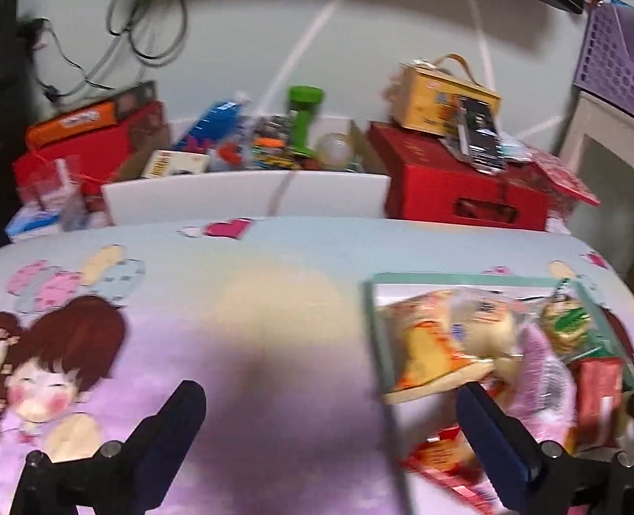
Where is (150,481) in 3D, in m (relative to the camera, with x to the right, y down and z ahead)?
(-0.045, 0.056, 0.056)

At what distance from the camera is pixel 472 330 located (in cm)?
21.1

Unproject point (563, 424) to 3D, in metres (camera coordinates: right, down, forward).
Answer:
(0.143, 0.091, 0.115)

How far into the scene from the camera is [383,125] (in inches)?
23.90

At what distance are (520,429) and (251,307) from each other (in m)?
0.234

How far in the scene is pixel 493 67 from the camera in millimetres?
546

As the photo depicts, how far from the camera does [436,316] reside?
0.673 feet

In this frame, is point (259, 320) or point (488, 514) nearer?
point (488, 514)

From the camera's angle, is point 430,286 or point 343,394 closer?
point 343,394

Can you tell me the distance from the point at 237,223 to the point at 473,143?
0.412 m

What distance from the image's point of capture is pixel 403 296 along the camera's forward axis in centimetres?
28.3

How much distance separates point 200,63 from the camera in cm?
53.3

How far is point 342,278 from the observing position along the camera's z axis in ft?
0.996

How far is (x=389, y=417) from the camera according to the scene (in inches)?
7.70

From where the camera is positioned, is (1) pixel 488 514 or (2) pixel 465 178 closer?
(1) pixel 488 514

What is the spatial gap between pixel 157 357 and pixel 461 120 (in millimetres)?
574

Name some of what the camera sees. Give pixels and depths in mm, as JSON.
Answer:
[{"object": "cartoon-print tablecloth", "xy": [178, 333], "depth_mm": 237}, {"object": "red box", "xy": [460, 188], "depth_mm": 458}, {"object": "phone", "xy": [479, 130], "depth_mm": 472}, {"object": "tray", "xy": [377, 332], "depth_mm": 243}]

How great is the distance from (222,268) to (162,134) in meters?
0.458
